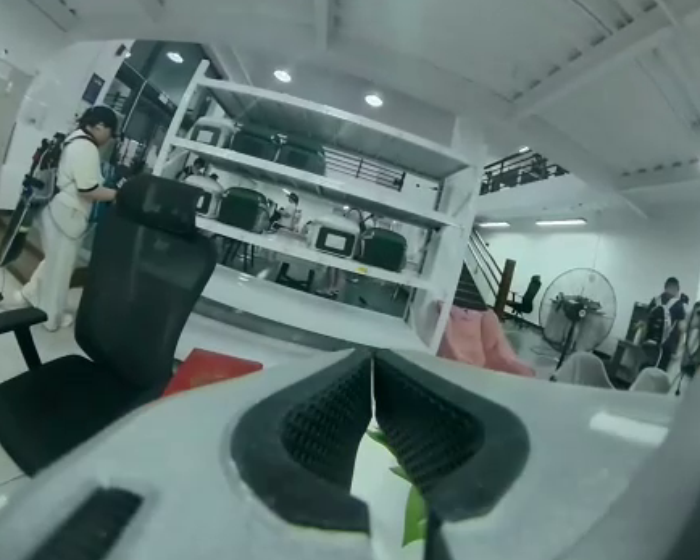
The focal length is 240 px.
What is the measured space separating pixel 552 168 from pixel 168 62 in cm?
864.8

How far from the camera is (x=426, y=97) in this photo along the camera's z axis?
69.93 inches

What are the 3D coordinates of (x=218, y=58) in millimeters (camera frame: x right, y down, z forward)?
(-3588, -5431, 4317)

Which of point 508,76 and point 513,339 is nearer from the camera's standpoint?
point 508,76

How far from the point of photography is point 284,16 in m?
1.401

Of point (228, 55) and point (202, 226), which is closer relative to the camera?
point (202, 226)

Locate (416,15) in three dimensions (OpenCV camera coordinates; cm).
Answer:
(47.6, -197.4, 113.5)

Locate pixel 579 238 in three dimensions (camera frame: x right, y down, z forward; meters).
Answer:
(4.448, -0.610, 3.556)

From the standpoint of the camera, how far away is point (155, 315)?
2.296 feet

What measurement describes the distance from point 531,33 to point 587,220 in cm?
416.2

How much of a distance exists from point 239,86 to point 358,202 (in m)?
1.090

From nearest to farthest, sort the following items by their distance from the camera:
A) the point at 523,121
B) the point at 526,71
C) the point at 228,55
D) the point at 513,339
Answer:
the point at 526,71 → the point at 523,121 → the point at 513,339 → the point at 228,55

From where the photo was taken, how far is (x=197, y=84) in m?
1.129

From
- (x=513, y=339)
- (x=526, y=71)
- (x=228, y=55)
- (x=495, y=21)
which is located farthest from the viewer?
(x=228, y=55)

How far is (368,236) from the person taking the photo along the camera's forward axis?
4.979 feet

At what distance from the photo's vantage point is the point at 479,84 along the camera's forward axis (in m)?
1.681

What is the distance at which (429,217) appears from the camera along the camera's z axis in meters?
1.422

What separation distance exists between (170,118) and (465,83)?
6.305 m

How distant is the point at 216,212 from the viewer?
4.847ft

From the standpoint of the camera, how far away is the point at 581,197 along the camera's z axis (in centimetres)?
300.2

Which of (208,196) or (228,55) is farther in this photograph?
(228,55)

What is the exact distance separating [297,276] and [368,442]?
3233 mm

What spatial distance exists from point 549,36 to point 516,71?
0.489m
